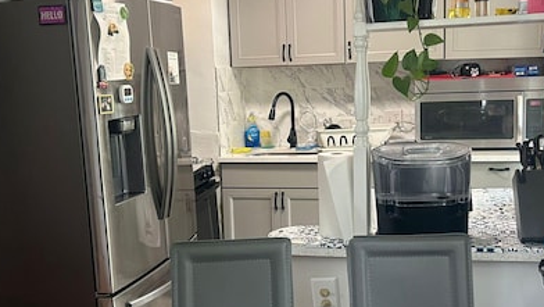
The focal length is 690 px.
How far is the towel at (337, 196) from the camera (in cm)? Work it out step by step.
Opposite edges: (335, 151), (335, 239)
Real span ≈ 27.4 cm
Span in the image = 239 − 151 = 88 px
Distance = focal length × real span ÷ span in the image = 690 × 27.4 ÷ 88 = 214.8 cm
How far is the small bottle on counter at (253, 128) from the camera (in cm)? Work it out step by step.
Opposite edges: (251, 112), (252, 148)
Real span ≈ 24.1 cm
Span in the image = √((252 − 251)² + (148 − 112)²) = 36 px
Distance = focal length × real span ÷ span in the image = 690 × 24.1 ÷ 36 = 461.9 cm
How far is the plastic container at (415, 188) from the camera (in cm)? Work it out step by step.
Opposite edges: (373, 189), (471, 189)
Real span ≈ 28.4 cm
Span in the image = 471 − 373 = 98 px
Distance = focal length × real span ÷ span in the image = 690 × 28.4 ÷ 98 = 200.0 cm
